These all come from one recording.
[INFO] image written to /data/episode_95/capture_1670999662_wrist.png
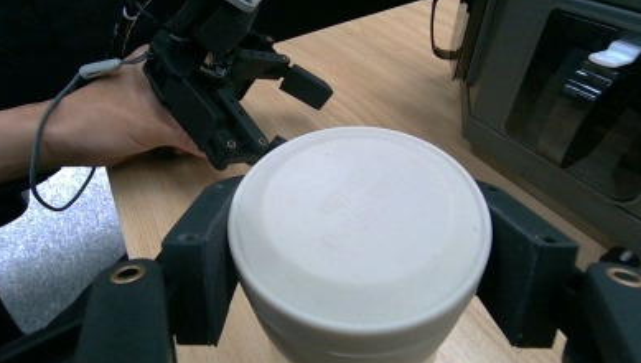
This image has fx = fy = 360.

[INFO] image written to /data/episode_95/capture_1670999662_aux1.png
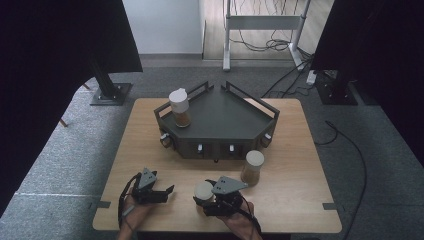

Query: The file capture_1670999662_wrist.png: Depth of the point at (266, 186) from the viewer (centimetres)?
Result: 8.7
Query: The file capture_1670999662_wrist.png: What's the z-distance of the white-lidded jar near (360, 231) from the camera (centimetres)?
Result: 7.8
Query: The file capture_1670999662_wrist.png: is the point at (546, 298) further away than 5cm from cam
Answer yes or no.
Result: yes
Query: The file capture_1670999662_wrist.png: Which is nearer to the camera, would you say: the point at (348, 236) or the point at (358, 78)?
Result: point at (348, 236)
